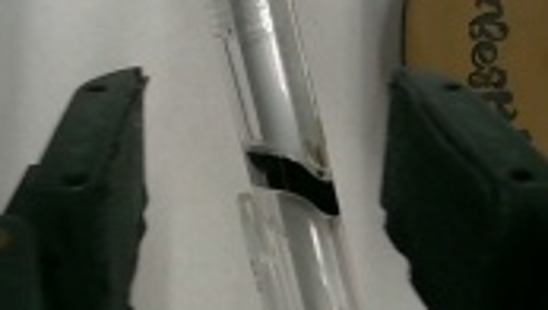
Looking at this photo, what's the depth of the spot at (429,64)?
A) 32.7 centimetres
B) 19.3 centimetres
B)
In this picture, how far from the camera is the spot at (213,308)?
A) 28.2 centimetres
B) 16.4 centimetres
B)
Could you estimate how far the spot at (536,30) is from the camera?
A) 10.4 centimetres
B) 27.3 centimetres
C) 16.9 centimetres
C)
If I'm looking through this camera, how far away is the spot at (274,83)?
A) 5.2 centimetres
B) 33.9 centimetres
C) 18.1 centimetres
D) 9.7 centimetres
D)
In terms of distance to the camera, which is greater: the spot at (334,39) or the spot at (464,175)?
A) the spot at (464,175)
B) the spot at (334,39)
B)
